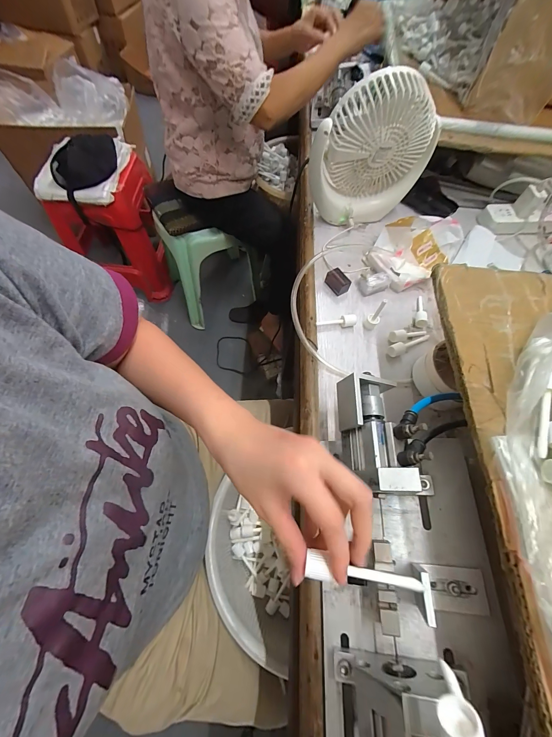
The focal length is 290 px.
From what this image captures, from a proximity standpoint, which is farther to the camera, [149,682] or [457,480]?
[149,682]

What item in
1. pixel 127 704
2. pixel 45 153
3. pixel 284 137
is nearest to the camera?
pixel 127 704

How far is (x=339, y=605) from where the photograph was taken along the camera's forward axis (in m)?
0.298

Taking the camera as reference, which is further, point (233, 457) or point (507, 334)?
point (507, 334)

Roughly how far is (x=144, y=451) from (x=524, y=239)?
77.5cm

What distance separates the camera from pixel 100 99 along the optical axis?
110.7 cm

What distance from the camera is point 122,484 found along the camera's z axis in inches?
8.51

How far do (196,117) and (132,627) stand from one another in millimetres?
919

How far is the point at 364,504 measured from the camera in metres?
0.200

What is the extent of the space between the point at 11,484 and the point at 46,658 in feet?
0.325

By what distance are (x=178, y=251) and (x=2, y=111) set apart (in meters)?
0.882

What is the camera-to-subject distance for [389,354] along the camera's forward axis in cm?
45.2

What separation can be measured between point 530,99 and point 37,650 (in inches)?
38.23

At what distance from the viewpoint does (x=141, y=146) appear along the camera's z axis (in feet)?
4.068

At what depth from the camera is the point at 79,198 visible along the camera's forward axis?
94.2cm

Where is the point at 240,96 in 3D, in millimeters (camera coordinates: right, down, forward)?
(-70, -529, 573)

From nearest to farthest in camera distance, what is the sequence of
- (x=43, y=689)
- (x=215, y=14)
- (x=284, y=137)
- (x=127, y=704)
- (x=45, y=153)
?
(x=43, y=689) → (x=127, y=704) → (x=215, y=14) → (x=284, y=137) → (x=45, y=153)

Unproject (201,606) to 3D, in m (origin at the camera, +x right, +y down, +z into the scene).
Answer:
(-0.108, 0.346, 0.428)

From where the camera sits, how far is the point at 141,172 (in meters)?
1.090

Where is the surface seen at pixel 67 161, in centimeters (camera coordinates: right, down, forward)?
(-65.6, -65.0, 92.6)

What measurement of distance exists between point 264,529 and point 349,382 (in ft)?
1.224

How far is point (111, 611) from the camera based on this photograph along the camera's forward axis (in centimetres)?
19.8

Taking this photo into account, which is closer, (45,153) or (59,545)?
(59,545)
